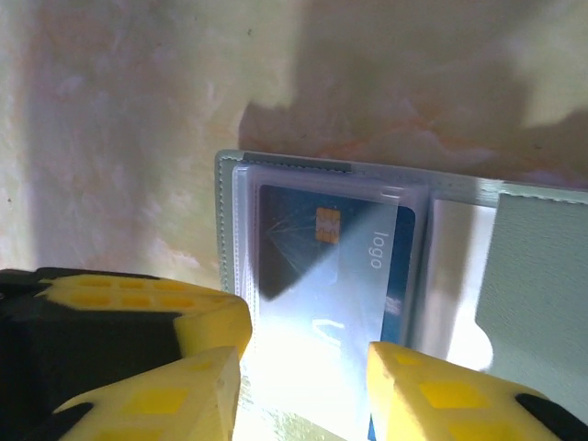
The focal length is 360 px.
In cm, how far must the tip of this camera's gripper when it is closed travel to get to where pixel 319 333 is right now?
3.5

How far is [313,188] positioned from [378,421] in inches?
2.66

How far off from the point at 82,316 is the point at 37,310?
0.01 metres

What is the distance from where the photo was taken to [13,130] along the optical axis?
0.25 m

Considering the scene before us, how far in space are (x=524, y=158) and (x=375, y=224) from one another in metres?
0.04

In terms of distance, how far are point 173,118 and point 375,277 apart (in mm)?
115

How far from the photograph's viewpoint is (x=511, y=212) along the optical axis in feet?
0.30

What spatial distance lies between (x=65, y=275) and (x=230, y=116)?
0.08 m

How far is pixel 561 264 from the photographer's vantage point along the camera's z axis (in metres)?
0.09

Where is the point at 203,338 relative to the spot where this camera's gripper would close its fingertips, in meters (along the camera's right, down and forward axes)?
(-0.028, -0.003, 0.009)

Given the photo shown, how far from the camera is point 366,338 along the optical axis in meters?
0.12

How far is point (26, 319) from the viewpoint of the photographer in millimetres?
80

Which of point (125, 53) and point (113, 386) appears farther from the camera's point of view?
point (125, 53)

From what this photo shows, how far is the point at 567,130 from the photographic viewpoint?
0.09 metres

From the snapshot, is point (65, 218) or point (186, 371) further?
point (65, 218)

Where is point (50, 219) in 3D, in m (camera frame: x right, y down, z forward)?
(-0.176, -0.001, 0.253)

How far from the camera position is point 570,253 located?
3.42 inches

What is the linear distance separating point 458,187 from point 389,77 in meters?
0.04

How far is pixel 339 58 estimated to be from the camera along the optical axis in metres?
0.12

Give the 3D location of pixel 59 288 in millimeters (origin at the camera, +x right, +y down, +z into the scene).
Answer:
(-70, 20, 104)

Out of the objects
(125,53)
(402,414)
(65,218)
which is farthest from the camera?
(65,218)

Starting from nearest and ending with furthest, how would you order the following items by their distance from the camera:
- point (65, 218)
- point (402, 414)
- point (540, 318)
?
point (402, 414)
point (540, 318)
point (65, 218)

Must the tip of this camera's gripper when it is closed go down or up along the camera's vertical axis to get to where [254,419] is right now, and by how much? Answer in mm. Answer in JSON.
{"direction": "down", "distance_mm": 64}

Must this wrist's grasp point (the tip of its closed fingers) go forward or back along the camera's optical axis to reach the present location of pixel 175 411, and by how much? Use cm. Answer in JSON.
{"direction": "back", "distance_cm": 3.1}

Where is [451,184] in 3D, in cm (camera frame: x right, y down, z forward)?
(4.4, -1.0, 10.1)

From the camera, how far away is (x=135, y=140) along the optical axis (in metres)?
0.18

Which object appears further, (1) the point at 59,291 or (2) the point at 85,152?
(2) the point at 85,152
